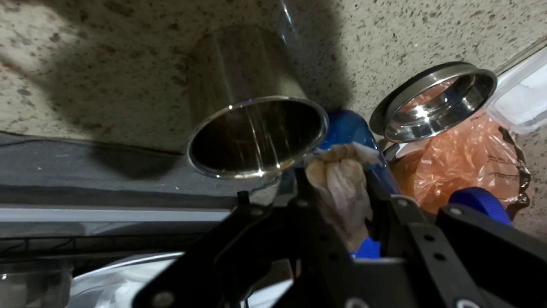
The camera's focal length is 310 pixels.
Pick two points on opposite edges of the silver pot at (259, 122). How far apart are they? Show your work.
Actual size ≈ 12.0 cm
Edge pixels: (256, 176), (259, 28)
Apparent size = sqrt((259 - 256)^2 + (176 - 28)^2) = 148 px
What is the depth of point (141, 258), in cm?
34.7
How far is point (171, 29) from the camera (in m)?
0.22
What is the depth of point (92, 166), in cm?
30.7
